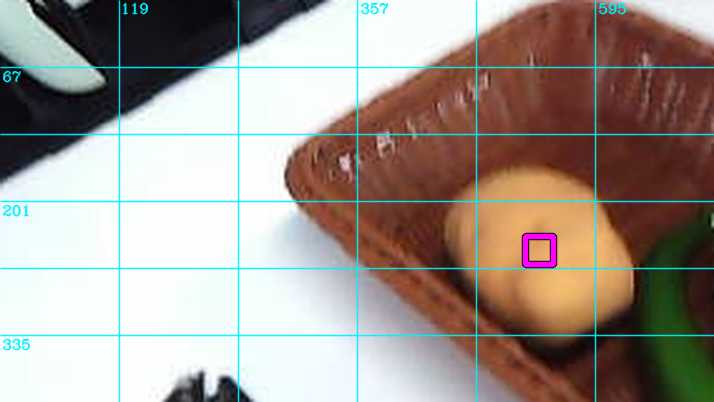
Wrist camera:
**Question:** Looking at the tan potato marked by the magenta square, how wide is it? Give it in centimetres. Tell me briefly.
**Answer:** Approximately 6.3 centimeters.

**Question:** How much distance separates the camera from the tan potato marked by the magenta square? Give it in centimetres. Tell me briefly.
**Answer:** Roughly 44.3 centimeters from the viewpoint.

